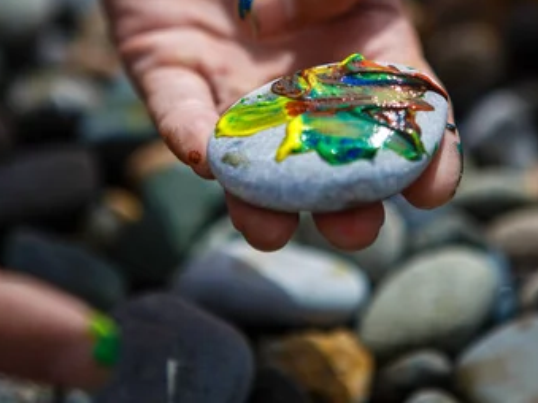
Q1. What's the biggest dimension of the painted stone near (329, 137)? In millimeters, please.
A1. 61 mm

Q2. Length of the smooth round stone near (313, 172) (longest side)? In millimeters, please.
A2. 55 mm

Q3. What is the depth value of the smooth round stone near (313, 172)? In millimeters, please.
A3. 420 mm

